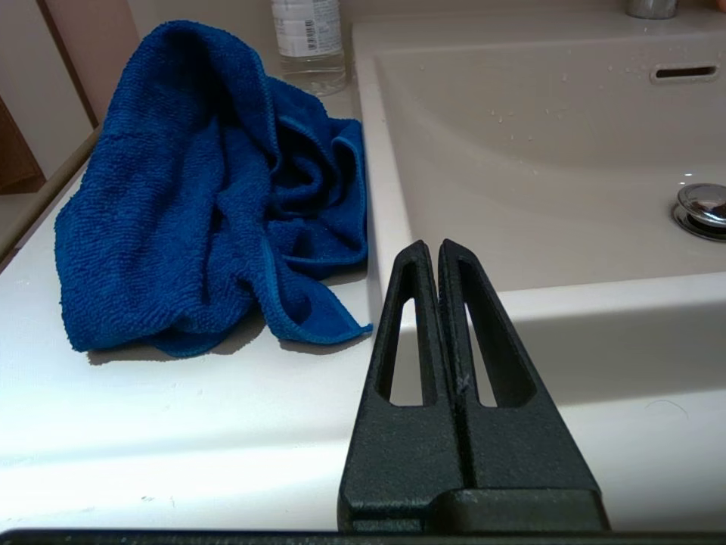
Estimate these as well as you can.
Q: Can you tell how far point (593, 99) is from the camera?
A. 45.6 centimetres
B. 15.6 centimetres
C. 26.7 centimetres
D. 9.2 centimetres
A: A. 45.6 centimetres
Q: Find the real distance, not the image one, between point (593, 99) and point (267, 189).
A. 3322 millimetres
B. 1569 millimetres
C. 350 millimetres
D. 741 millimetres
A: C. 350 millimetres
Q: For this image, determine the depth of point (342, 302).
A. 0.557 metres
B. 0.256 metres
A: B. 0.256 metres
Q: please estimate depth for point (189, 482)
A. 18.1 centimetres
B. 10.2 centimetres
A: A. 18.1 centimetres
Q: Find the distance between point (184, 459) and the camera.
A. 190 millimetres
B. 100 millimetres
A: A. 190 millimetres
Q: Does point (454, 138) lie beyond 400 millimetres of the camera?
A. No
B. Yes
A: B. Yes
